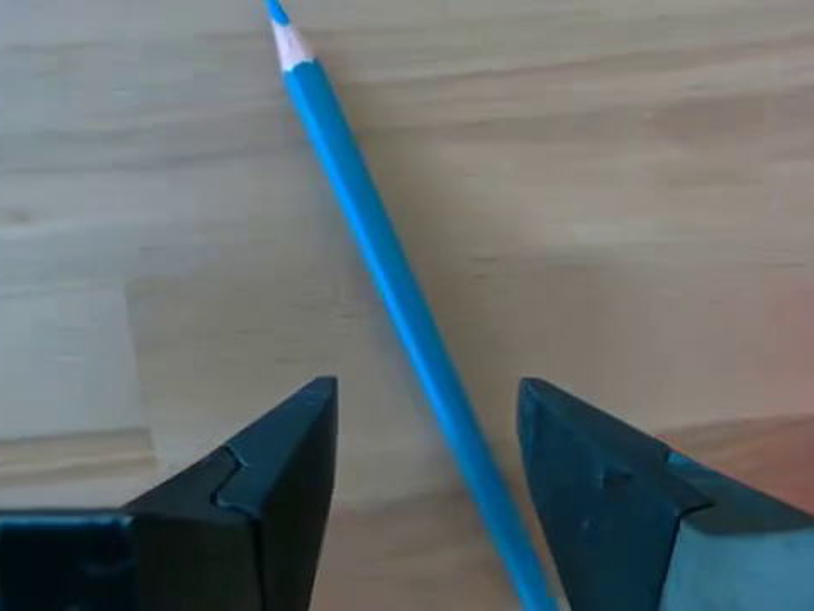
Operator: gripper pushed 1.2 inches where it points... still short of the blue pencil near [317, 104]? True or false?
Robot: false
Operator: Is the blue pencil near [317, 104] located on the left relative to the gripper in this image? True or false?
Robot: true
